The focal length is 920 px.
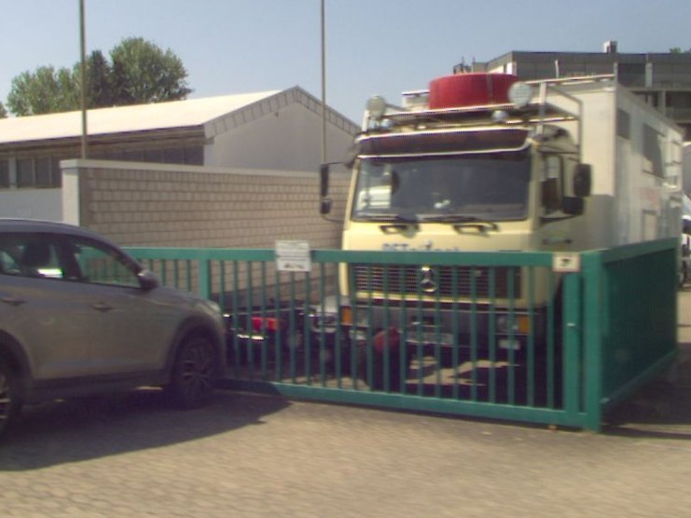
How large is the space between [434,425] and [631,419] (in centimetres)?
205

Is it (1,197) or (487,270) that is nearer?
(487,270)

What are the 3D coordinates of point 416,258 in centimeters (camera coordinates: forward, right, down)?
(865, 65, -1)

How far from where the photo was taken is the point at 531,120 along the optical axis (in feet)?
32.1

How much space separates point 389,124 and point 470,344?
99.3 inches

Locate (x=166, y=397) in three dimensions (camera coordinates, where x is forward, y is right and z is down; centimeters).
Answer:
(843, -168, 124)

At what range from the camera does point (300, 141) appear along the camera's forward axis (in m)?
24.9

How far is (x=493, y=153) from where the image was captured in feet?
29.9

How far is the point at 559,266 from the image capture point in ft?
26.5

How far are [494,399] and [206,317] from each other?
349 centimetres

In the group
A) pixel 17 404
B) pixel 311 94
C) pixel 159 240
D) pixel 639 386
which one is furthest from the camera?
pixel 311 94

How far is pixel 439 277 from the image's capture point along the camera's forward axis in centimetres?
857

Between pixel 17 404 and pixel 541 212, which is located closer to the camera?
pixel 17 404

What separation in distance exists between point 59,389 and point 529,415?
13.3ft

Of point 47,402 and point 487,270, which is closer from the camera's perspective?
point 47,402

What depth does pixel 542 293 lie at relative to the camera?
872cm

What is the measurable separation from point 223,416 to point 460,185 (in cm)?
433

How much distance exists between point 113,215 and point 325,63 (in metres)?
6.77

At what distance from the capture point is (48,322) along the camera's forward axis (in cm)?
687

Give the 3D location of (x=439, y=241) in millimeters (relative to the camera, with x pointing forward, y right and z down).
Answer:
(9025, 902, -164)

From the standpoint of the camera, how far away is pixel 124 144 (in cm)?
2252

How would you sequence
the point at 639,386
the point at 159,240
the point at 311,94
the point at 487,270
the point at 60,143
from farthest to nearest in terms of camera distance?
1. the point at 311,94
2. the point at 60,143
3. the point at 159,240
4. the point at 639,386
5. the point at 487,270

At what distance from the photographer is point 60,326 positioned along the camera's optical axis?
6960mm
